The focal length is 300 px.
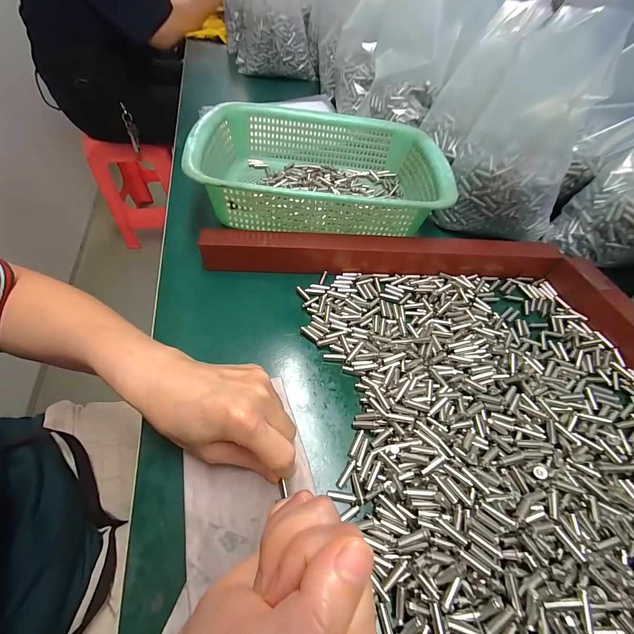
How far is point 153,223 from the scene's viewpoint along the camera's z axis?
4.453 feet

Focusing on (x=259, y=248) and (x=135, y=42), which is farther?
(x=135, y=42)

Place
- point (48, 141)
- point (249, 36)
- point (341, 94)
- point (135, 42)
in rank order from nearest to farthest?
1. point (341, 94)
2. point (249, 36)
3. point (135, 42)
4. point (48, 141)

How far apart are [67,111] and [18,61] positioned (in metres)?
0.146

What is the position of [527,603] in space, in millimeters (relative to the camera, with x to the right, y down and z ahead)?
(119, 162, 167)

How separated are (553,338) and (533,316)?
30 millimetres

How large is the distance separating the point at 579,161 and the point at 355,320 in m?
0.347

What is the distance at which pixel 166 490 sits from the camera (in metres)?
0.205

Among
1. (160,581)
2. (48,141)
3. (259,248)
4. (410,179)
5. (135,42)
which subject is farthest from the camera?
(48,141)

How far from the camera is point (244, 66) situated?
70.1 centimetres

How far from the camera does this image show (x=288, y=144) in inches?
17.75

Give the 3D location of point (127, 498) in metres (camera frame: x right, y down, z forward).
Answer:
(-0.205, 0.197, 0.321)

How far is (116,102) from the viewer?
3.192ft

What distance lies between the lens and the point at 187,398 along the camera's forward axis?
18.7 cm

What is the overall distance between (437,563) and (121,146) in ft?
4.713

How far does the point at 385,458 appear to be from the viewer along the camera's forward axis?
0.720ft

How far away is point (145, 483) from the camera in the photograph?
205 millimetres

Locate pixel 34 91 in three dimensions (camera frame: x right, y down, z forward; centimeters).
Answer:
(-91.0, -72.9, 95.7)

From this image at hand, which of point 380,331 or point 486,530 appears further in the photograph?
point 380,331

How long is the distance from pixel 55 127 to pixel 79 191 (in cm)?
24.6

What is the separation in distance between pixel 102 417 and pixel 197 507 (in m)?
0.258

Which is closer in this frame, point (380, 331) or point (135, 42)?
point (380, 331)

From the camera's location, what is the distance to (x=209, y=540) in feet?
0.614
